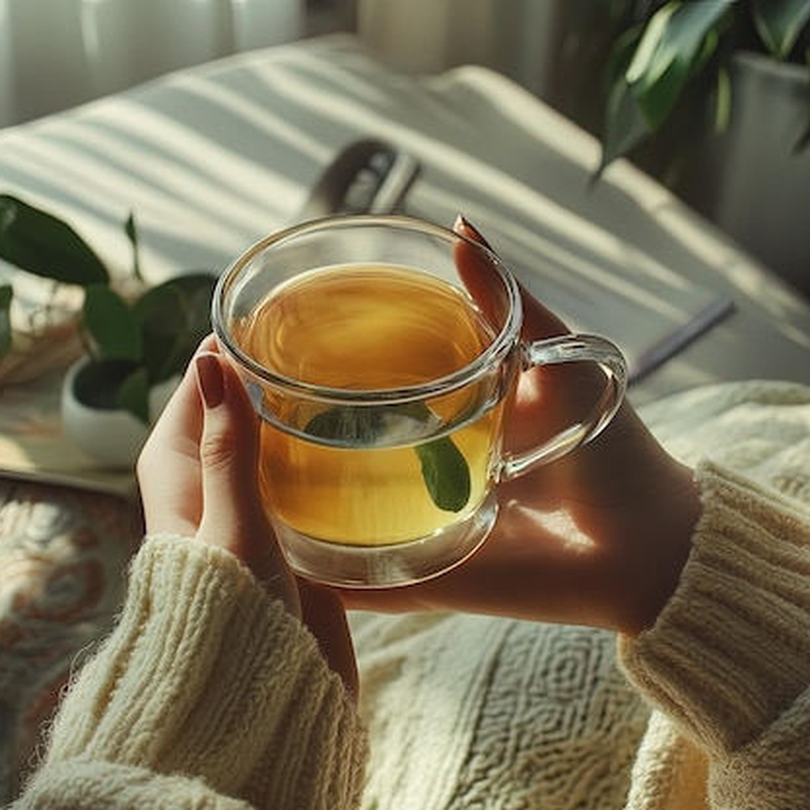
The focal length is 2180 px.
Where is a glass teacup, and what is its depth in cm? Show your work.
Location: (387, 391)
Endpoints: (337, 220), (438, 573)
Span in the image = √((438 - 337)² + (573 - 220)²) = 367 px
Physical span ≈ 12.0 cm
Depth = focal length × physical span / span in the image = 2180 × 12.0 / 367 = 71.3 cm
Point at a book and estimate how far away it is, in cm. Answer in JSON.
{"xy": [28, 441], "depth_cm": 96.5}
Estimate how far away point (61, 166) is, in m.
1.15
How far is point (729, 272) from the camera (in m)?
1.13
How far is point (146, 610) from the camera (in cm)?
72.3
